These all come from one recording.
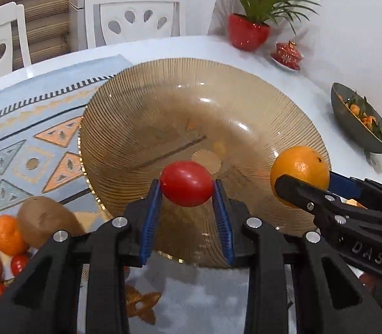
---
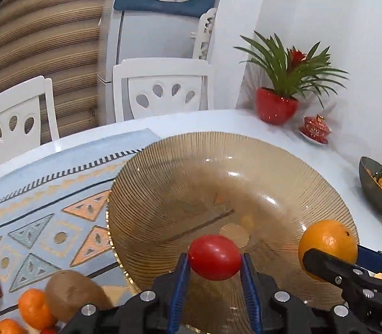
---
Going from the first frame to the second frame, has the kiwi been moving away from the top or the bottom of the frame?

The top.

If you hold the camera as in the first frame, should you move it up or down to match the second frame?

Up.

